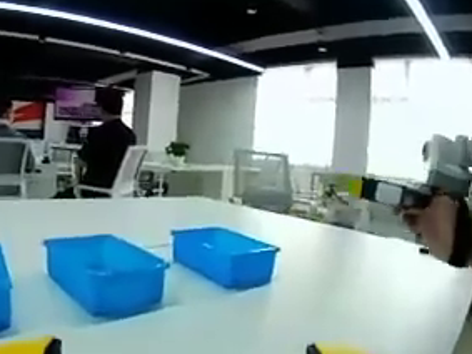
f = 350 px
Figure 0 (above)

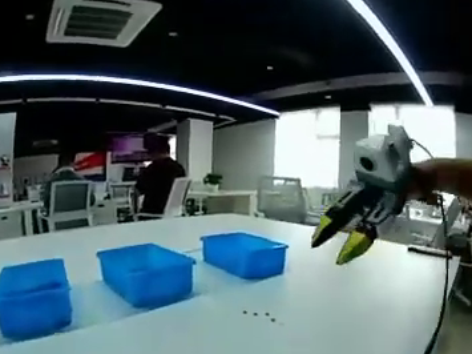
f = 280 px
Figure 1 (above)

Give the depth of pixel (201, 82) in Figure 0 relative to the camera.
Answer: 5.125 meters
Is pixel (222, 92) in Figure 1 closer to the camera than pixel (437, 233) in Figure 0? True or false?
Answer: false
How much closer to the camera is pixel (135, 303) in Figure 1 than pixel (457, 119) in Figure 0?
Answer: 3.136 meters
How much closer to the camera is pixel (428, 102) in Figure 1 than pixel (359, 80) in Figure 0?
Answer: 0.905 meters
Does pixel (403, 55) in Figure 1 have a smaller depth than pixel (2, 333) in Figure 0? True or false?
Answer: false
